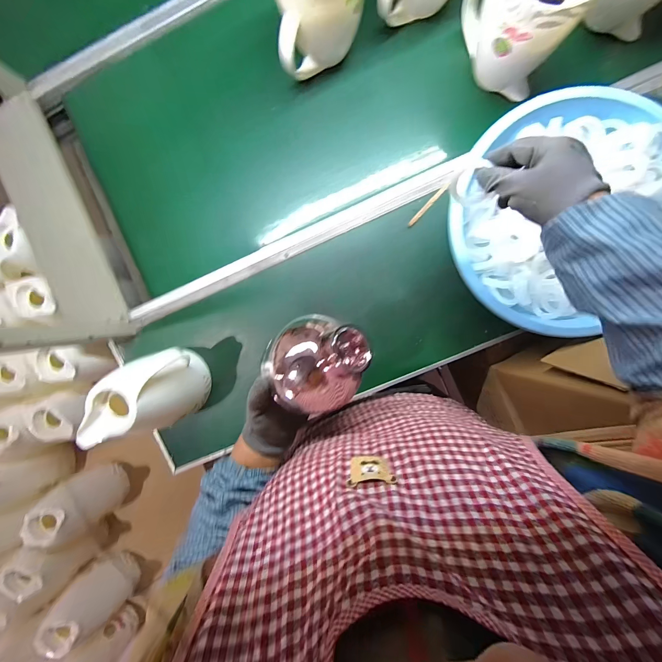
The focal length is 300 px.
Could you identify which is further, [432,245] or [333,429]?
[432,245]

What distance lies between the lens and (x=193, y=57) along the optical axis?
0.61 m

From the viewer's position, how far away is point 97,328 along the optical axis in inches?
25.62

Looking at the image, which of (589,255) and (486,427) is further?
(486,427)

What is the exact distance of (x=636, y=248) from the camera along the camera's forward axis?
25.5 centimetres

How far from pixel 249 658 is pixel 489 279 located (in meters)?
0.59

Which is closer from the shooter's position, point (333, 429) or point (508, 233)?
point (333, 429)

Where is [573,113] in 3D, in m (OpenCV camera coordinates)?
(0.383, -0.343, 0.472)

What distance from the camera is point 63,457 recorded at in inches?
32.76

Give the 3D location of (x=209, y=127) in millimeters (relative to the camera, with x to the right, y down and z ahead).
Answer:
(-275, -460, 677)

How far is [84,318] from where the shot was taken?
65.3 cm

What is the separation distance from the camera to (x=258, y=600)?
22.0 cm

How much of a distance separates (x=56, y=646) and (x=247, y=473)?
2.704 feet

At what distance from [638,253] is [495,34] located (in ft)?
1.53

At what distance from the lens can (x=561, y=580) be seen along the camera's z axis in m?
0.18

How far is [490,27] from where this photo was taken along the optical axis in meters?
0.49

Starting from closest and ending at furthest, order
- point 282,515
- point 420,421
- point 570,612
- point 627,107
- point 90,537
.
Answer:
point 570,612 → point 282,515 → point 420,421 → point 627,107 → point 90,537

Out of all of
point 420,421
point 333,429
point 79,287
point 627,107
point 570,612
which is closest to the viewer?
point 570,612

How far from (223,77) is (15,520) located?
1.21 m

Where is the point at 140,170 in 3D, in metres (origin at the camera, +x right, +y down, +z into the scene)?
(-0.421, -0.355, 0.663)

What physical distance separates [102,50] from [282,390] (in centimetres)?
75.2

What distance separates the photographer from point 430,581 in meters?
0.18

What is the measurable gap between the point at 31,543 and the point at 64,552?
0.10 meters
